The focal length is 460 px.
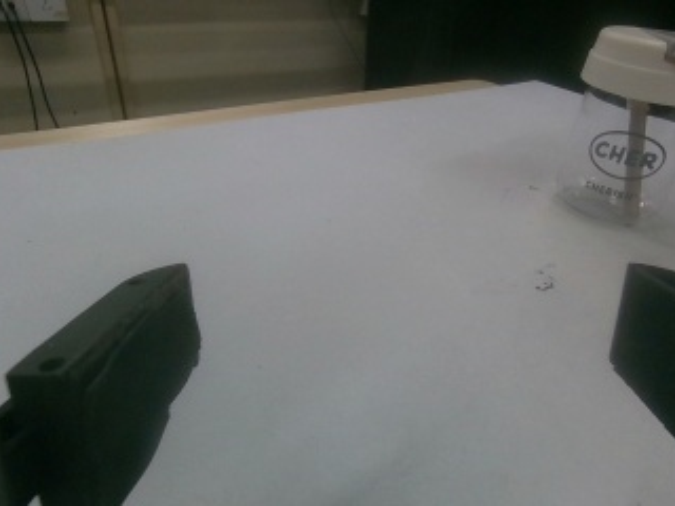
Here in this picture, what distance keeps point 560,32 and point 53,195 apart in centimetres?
93.9

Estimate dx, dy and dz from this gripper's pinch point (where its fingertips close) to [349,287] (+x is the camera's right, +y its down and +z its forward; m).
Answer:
(-0.008, 0.010, 0.119)

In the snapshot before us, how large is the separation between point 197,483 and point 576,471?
12.8 centimetres

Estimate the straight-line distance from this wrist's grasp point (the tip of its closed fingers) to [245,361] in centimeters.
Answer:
9.8

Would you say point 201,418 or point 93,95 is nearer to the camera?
point 201,418

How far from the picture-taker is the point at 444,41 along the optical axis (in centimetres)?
121.7

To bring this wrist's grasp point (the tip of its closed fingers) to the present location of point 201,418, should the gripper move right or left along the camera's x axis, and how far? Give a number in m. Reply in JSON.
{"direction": "left", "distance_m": 0.063}

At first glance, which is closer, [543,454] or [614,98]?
[543,454]

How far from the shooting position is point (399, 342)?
0.664 feet

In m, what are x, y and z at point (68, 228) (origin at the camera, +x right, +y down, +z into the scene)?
(-0.150, -0.014, 0.262)

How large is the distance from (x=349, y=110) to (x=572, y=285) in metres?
0.308

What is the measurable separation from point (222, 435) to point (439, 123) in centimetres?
38.9

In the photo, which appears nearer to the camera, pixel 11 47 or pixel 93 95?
pixel 11 47

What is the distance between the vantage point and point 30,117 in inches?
51.03

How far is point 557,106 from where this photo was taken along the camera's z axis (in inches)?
21.78

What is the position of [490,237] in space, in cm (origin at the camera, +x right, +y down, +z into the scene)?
(9.6, -1.0, 28.4)

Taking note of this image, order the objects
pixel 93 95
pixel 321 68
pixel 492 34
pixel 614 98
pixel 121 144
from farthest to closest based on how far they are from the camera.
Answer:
pixel 321 68 → pixel 93 95 → pixel 492 34 → pixel 121 144 → pixel 614 98

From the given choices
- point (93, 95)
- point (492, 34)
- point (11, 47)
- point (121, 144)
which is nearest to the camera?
point (121, 144)

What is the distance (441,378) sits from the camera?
0.187 metres

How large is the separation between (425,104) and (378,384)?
1.346 ft

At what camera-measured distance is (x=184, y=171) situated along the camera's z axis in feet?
1.091

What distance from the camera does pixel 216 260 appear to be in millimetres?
245

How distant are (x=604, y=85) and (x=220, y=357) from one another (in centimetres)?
27.0

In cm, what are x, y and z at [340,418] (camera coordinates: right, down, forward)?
(0.1, 6.1, 16.8)

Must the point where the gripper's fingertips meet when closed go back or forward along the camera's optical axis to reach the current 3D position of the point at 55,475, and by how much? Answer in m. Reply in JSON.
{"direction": "back", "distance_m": 0.053}

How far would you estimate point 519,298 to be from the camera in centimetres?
23.3

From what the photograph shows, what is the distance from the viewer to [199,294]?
0.726 ft
